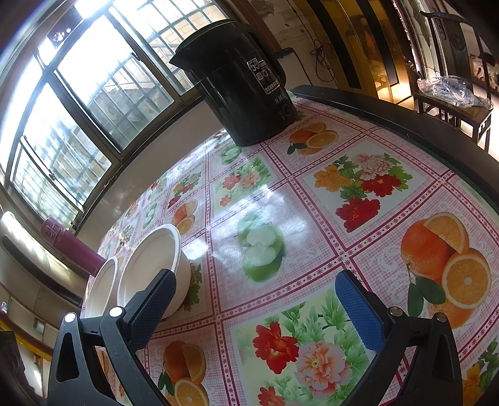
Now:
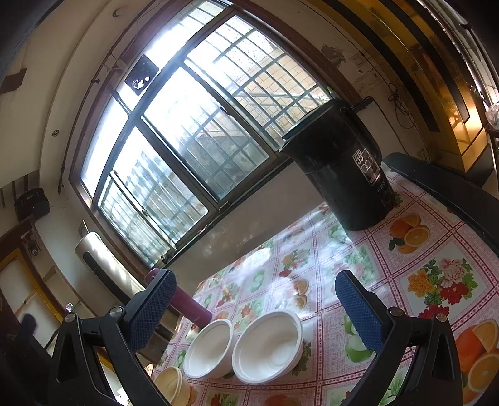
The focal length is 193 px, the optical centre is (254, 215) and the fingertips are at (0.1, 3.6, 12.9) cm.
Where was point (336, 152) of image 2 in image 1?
[228, 58]
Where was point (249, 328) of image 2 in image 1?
[132, 257]
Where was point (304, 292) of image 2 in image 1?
[193, 212]
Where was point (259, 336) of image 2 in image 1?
[144, 265]
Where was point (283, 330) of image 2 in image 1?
[168, 255]
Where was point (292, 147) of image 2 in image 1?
[183, 55]
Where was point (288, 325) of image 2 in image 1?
[170, 245]
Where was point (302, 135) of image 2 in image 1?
[194, 42]
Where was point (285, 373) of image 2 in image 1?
[175, 308]
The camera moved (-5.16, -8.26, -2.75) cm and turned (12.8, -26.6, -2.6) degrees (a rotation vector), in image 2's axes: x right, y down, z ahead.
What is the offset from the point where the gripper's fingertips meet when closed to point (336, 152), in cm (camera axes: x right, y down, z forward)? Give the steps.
Match in image 1: (228, 58)
Lens distortion: too large to triangulate
Depth by eye ≈ 29.2 cm
Right of the camera ≈ 13.8 cm
Down from the camera ≈ -10.5 cm
From the fingertips = (right, down, depth) - fingertips = (13.8, -10.5, 29.2) - (0.1, 3.6, 12.9) = (13.7, -14.1, 16.3) cm
If I closed now, would that point be between the fingertips? no
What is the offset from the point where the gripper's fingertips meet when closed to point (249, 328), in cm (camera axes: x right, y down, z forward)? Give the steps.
Match in image 1: (132, 257)
Lens distortion: too large to triangulate
Depth by eye ≈ 28.2 cm
Right of the camera ≈ -0.9 cm
Down from the camera ≈ 18.9 cm
From the fingertips = (right, down, depth) - fingertips = (-0.9, 18.9, 28.2) - (0.1, 3.6, 12.9) = (-1.0, 15.3, 15.3) cm
If I closed now, would that point be between the fingertips? no
